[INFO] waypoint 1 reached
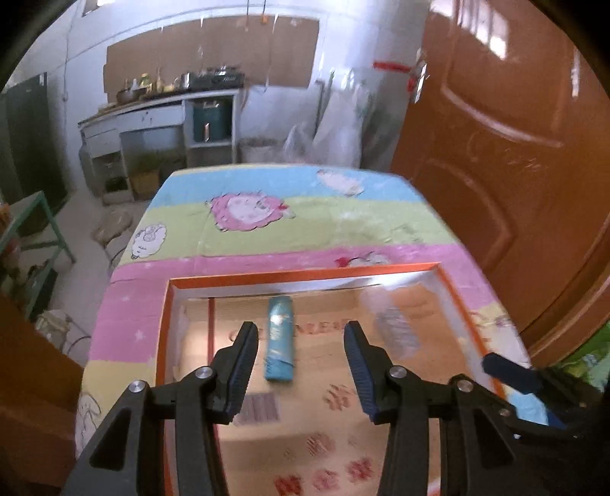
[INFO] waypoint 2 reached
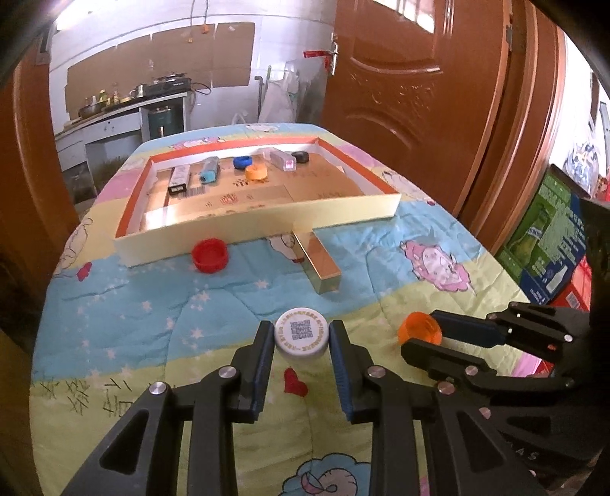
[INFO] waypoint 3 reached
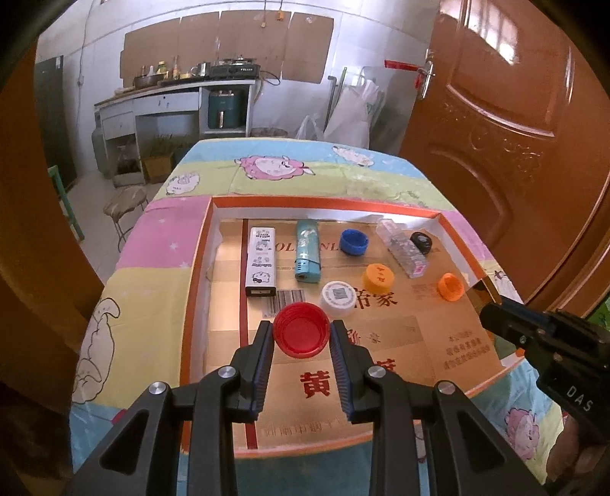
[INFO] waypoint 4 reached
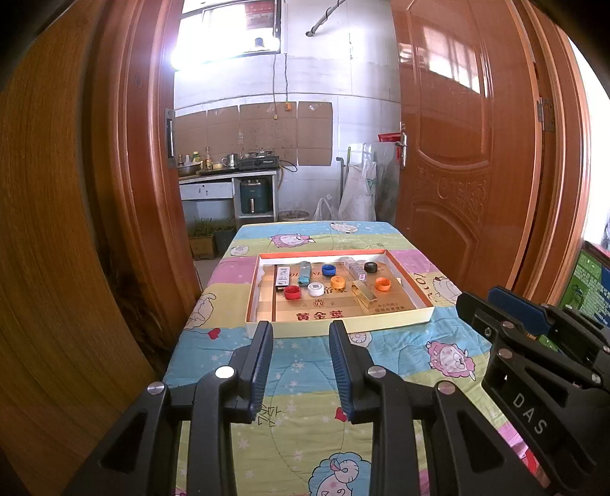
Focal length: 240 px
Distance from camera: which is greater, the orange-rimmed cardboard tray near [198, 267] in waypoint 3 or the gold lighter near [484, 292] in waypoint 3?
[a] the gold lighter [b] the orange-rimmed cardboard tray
[b] the orange-rimmed cardboard tray
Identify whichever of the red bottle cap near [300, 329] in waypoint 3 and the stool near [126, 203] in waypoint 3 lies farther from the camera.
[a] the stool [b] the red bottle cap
[a] the stool
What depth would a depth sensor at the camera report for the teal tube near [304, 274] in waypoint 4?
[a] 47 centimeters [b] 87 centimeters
[a] 47 centimeters
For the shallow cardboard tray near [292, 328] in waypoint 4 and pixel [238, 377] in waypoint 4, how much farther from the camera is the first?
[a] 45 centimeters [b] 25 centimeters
[b] 25 centimeters
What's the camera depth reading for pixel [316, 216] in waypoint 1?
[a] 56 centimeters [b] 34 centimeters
[b] 34 centimeters
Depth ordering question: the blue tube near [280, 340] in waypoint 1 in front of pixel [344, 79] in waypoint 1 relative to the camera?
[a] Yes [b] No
[a] Yes
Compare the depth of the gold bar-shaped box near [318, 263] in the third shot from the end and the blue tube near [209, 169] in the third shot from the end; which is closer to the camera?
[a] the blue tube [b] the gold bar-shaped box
[b] the gold bar-shaped box
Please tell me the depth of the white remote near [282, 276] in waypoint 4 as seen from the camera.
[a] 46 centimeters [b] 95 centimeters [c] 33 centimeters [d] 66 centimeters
[a] 46 centimeters
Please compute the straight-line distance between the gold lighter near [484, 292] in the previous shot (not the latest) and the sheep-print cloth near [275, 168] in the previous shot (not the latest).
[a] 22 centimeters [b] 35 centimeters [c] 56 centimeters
[b] 35 centimeters
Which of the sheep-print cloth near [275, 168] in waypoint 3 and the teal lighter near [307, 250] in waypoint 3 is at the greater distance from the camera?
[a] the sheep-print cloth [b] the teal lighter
[a] the sheep-print cloth
